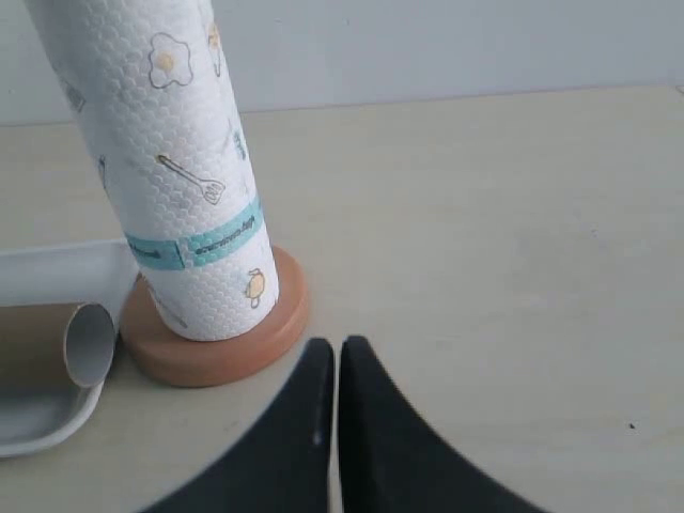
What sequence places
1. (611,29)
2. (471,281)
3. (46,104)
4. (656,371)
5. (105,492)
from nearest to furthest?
(105,492)
(656,371)
(471,281)
(611,29)
(46,104)

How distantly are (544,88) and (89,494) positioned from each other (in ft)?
2.02

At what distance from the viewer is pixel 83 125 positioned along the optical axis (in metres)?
0.24

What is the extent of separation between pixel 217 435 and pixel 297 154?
337 mm

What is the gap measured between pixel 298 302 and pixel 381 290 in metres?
0.07

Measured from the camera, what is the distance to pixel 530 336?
0.34m

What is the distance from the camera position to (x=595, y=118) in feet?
1.89

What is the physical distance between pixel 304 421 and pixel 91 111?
7.72 inches

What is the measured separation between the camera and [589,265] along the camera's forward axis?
38.8 centimetres

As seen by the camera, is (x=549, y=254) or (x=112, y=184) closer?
(x=112, y=184)

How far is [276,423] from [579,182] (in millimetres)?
465

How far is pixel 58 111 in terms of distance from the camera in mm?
685

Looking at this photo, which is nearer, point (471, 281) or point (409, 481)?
point (409, 481)

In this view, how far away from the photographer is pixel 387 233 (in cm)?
44.3

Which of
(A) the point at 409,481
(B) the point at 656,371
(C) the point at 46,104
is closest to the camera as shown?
(A) the point at 409,481

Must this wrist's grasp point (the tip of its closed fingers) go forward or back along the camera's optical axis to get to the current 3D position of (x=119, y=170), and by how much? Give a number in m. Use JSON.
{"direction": "forward", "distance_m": 0.126}

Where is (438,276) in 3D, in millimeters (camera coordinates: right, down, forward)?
(73, 31, 393)

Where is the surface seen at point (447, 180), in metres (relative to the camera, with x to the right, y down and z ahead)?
(0.102, -0.052, 0.502)

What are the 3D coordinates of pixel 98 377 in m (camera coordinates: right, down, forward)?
(-0.144, 0.086, 0.318)

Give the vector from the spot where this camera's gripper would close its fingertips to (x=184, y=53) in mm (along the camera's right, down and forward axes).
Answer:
(-65, -108, 103)

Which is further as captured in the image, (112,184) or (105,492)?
(105,492)

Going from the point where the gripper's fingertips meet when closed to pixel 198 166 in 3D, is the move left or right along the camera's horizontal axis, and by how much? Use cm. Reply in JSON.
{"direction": "left", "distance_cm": 6.7}

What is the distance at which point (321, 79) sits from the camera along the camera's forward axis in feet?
2.12

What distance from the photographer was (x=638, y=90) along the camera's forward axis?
0.62 m

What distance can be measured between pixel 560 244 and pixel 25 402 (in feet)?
1.27

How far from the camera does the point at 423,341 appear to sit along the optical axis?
344 millimetres

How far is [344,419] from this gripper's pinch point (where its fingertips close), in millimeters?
21
